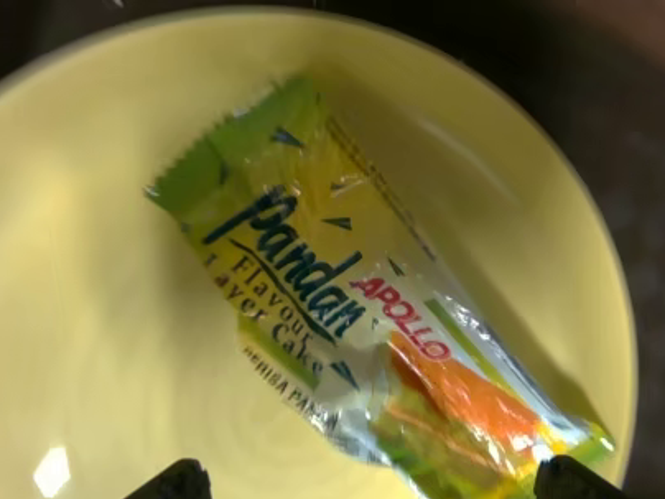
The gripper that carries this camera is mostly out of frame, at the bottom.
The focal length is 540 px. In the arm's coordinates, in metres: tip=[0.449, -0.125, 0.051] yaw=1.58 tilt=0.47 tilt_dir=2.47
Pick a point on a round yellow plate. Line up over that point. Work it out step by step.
Round yellow plate: pixel (35, 330)
Spot straight below the gripper: (318, 420)
Gap right in the picture: about -0.064 m
Gap up in the picture: about 0.023 m
Picture right, in the arm's axes = (cos(yaw), sin(yaw)) = (cos(1.58), sin(1.58)) = (-0.009, 1.000)
Picture up, in the arm's axes = (-sin(yaw), cos(yaw)) = (-1.000, -0.009)
Move = gap right * picture right + gap up * picture up = -0.064 * (-0.009, 1.000) + 0.023 * (-1.000, -0.009) = (-0.022, -0.064) m
New position = tip + move = (0.449, -0.125) + (-0.022, -0.064) = (0.427, -0.189) m
Length of the move = sqrt((-0.022)^2 + (-0.064)^2) = 0.068 m
Lined up before moving (within 0.02 m)? 0.068 >= 0.02, so no
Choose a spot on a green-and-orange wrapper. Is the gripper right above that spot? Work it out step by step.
Green-and-orange wrapper: pixel (366, 356)
Spot straight below the gripper: (318, 420)
Gap right in the picture: about 0.012 m
Gap up in the picture: about 0.015 m
Picture right, in the arm's axes = (cos(yaw), sin(yaw)) = (cos(1.58), sin(1.58)) = (-0.009, 1.000)
Picture up, in the arm's axes = (-sin(yaw), cos(yaw)) = (-1.000, -0.009)
Move = gap right * picture right + gap up * picture up = 0.012 * (-0.009, 1.000) + 0.015 * (-1.000, -0.009) = (-0.015, 0.012) m
New position = tip + move = (0.449, -0.125) + (-0.015, 0.012) = (0.434, -0.113) m
Length of the move = sqrt((-0.015)^2 + 0.012^2) = 0.019 m
Lined up (within 0.02 m)? 0.019 < 0.02, so yes
